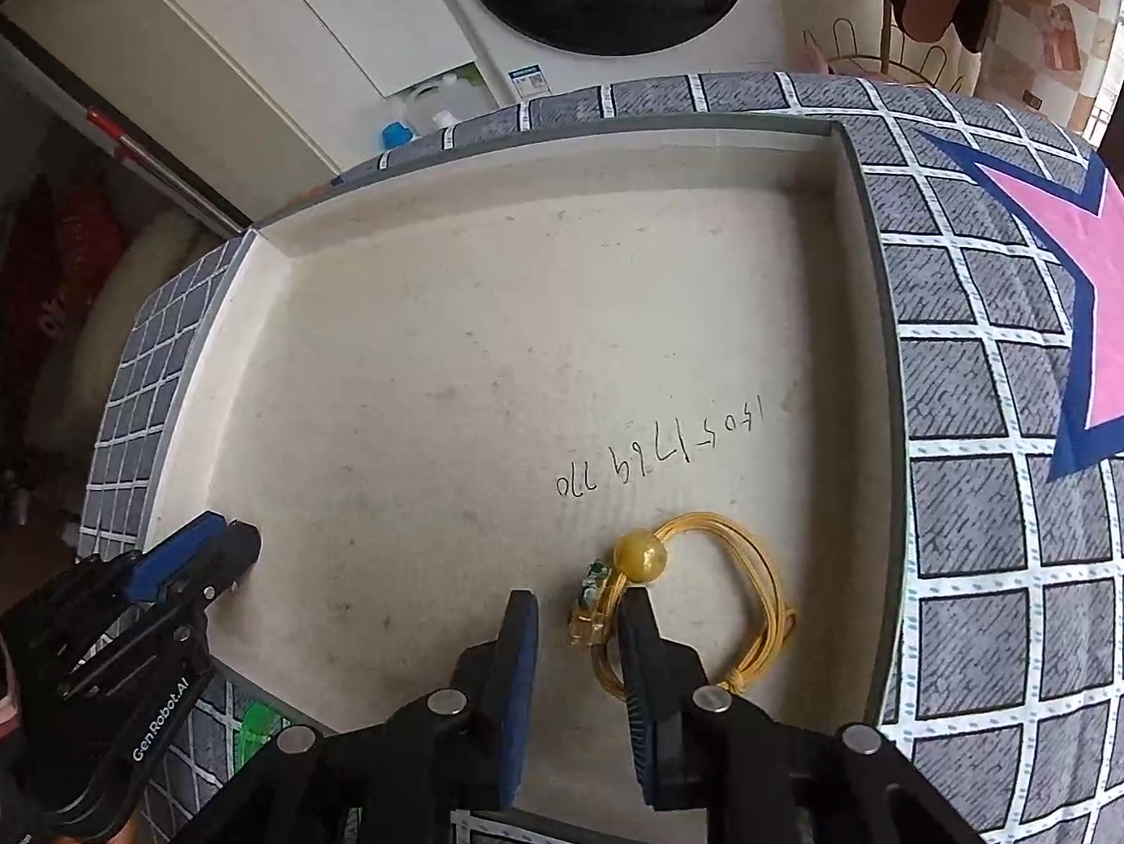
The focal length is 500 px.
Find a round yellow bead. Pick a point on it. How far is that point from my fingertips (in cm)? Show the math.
Where the fingertips would meet: pixel (578, 619), depth ≈ 12.9 cm
Round yellow bead: pixel (639, 556), depth ≈ 12.2 cm
Forward = object depth − fingertip depth = 12.2 − 12.9 = -0.7 cm
Right of the fingertips ≈ 1.5 cm
Down from the fingertips ≈ -1.8 cm
Straight-line distance = √(forward² + right² + down²) = √((-0.7)² + 1.5² + (-1.8)²) = 2.4 cm
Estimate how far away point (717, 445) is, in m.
0.14
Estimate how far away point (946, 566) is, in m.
0.11
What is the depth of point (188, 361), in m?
0.20
